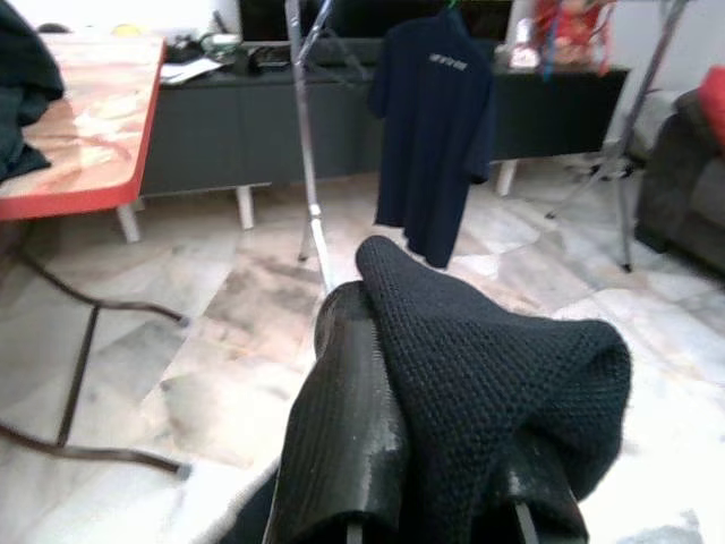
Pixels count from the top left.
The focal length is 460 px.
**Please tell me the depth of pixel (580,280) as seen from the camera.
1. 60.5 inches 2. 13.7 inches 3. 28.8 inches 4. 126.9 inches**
1.

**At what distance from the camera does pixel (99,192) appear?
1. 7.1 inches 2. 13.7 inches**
2.

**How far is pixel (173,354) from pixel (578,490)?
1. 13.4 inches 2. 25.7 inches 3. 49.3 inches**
3.

